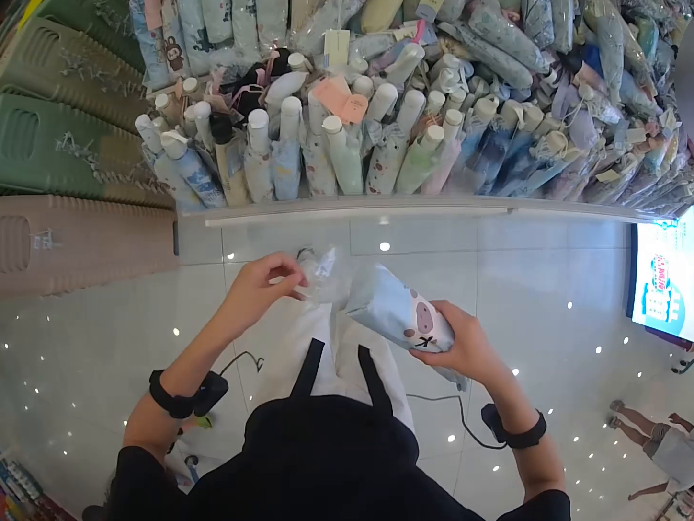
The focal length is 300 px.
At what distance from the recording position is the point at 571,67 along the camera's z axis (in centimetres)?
37.0

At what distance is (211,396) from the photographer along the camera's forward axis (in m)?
0.33

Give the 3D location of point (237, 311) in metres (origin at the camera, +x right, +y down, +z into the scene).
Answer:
(-0.119, 0.054, 0.301)

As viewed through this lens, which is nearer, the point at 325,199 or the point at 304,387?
the point at 304,387

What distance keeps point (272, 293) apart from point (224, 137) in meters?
0.33

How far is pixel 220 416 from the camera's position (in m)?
1.36

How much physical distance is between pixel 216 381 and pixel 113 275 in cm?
91.5

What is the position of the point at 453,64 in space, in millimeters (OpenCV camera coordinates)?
(174, -337, 398)

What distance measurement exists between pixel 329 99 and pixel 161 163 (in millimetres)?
385

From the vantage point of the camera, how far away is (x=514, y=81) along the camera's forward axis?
397mm

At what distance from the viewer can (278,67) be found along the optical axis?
42.3 centimetres

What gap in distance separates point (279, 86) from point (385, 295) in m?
0.36

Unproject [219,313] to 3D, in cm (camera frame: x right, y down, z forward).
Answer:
(-14.1, 5.7, 30.0)

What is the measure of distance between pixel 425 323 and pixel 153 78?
2.294 feet

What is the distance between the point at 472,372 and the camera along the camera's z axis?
31.1cm

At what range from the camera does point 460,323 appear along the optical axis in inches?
12.60

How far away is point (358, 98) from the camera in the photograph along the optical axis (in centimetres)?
41.7

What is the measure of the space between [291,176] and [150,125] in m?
0.32

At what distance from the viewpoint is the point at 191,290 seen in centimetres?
142.0
